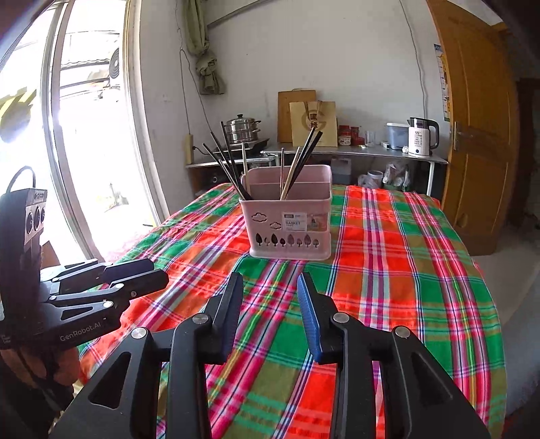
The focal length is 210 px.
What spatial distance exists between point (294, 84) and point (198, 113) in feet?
2.71

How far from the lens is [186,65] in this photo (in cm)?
121.0

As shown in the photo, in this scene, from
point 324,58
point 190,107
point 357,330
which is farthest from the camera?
point 190,107

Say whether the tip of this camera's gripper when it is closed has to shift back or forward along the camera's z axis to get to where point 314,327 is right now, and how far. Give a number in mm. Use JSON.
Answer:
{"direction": "back", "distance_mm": 53}

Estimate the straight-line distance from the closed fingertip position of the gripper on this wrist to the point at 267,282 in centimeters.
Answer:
18.9

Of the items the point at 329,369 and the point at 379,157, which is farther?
the point at 379,157

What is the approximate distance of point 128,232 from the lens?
6.847ft

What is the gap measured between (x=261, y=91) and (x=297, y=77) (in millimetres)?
330

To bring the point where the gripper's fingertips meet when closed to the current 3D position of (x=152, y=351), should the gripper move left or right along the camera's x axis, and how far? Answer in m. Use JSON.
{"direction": "left", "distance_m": 0.046}

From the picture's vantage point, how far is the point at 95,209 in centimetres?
269.5

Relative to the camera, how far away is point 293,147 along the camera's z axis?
135.4 cm

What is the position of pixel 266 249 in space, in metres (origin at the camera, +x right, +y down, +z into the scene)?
(-0.003, 0.040, 0.367)

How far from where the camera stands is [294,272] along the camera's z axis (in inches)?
12.75

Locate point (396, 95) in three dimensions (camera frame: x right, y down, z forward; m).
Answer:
(0.968, -0.991, 1.115)

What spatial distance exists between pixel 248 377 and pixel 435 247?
15.49 inches

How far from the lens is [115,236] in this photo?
2073 mm

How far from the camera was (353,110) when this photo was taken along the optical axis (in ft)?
4.32

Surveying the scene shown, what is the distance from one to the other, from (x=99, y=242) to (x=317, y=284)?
2786 millimetres

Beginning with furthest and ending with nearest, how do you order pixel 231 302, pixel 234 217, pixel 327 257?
pixel 234 217 > pixel 327 257 > pixel 231 302

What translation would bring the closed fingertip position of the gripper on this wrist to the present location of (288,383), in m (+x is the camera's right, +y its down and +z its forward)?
(0.020, 0.128, 0.043)

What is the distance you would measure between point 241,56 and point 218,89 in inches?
15.07

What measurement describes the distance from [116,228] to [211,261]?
2.72m

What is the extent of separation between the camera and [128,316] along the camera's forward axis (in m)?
0.26

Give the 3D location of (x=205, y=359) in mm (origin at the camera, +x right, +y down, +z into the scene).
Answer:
(-23, 49, 63)

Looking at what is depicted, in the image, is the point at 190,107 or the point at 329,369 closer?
the point at 329,369

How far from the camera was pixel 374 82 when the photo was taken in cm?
113.5

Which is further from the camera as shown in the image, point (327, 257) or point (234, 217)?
point (234, 217)
